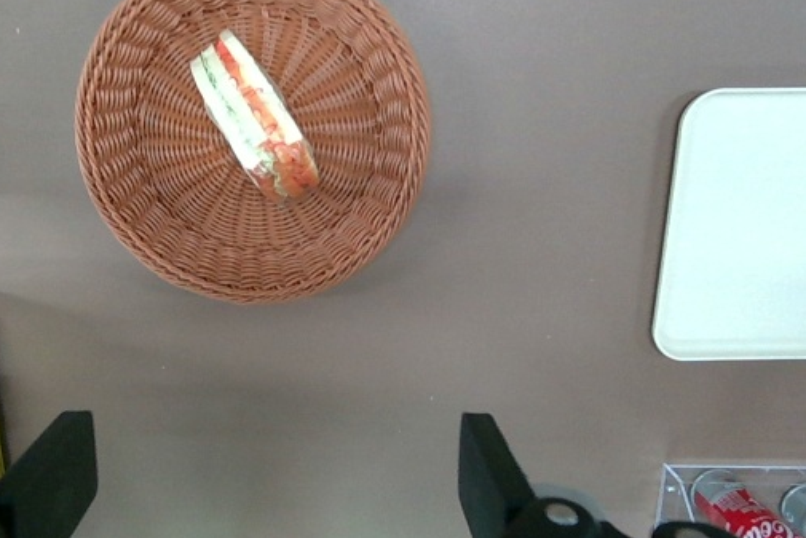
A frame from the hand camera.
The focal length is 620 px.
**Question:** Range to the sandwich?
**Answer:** 46 centimeters

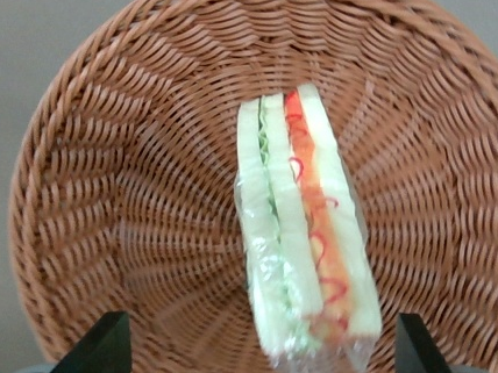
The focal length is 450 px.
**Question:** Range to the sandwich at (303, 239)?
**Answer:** 19 centimeters

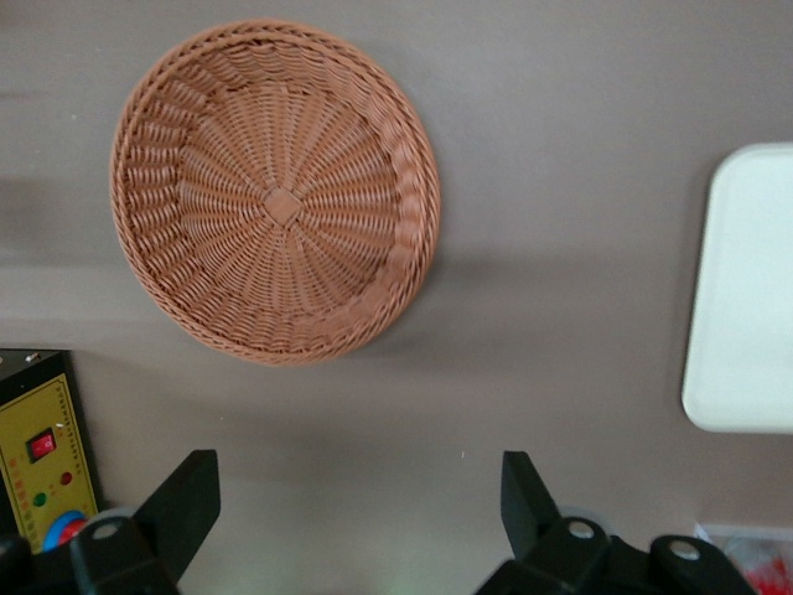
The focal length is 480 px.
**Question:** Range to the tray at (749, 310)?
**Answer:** 44 centimeters

